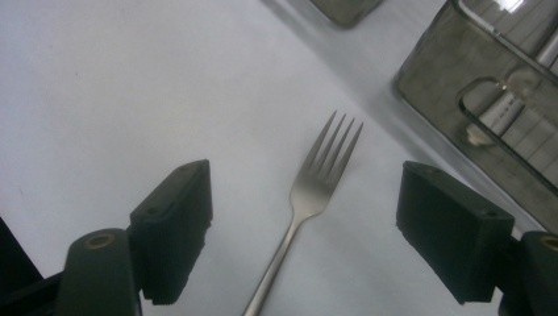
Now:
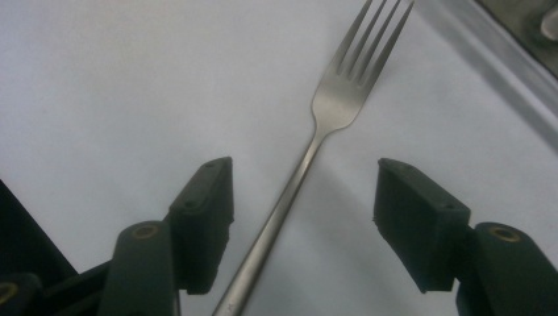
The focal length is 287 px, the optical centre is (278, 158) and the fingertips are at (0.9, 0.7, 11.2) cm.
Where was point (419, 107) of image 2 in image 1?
[378, 196]
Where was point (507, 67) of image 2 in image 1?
[447, 162]
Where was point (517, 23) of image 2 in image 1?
[450, 130]
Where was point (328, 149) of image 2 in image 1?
[304, 232]
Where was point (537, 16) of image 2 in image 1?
[463, 127]
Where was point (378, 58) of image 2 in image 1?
[342, 158]
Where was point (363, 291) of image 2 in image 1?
out of view
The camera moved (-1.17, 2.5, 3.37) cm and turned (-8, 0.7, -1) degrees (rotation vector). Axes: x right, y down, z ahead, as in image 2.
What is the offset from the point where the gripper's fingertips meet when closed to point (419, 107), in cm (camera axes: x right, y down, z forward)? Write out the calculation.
In image 1: (378, 196)
Lens distortion: small
With the camera's turn undone = (378, 196) rotated by (8, -0.7, 1) degrees = (373, 157)
Disparity in y = 157 - 107 = 50 px
Pixels from centre = 157 - 158 = -1 px
Depth = (focal length · move down - pixels from centre · move ahead) / disparity = (287 · 2.5 - (-1) · 3.37) / 50 = (717.5 - (-3.37)) / 50 = 720.87 / 50 = 14.4 cm
Right of the camera = (x - centre x) · depth / focal length = (419 - 278) · 14.4 / 287 = 7.1 cm
Down from the camera = (y - centre y) · depth / focal length = (107 - 158) · 14.4 / 287 = -2.6 cm
From the fingertips = (right, down, depth) - fingertips = (7.1, -2.6, 14.4) - (0.9, 0.7, 11.2) = (6.2, -3.3, 3.2) cm
If I closed now, would that point be between the fingertips? no
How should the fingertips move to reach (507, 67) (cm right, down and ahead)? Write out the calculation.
In image 1: (447, 162)
Lens distortion: small
With the camera's turn undone = (447, 162) rotated by (8, -0.7, 1) degrees = (444, 125)
Disparity in x = 444 - 507 = -63 px
Pixels from centre = 444 - 278 = 166 px
Depth = (focal length · move right - pixels from centre · move ahead) / disparity = (287 · (-1.17) - 166 · 3.37) / (-63) = (-335.79 - 559.42) / (-63) = -895.21 / (-63) = 14.2 cm
Right of the camera = (x - centre x) · depth / focal length = (507 - 278) · 14.2 / 287 = 11.3 cm
Down from the camera = (y - centre y) · depth / focal length = (67 - 158) · 14.2 / 287 = -4.5 cm
From the fingertips = (right, down, depth) - fingertips = (11.3, -4.5, 14.2) - (0.9, 0.7, 11.2) = (10.4, -5.2, 3.0) cm
If I closed now, would that point be between the fingertips? no
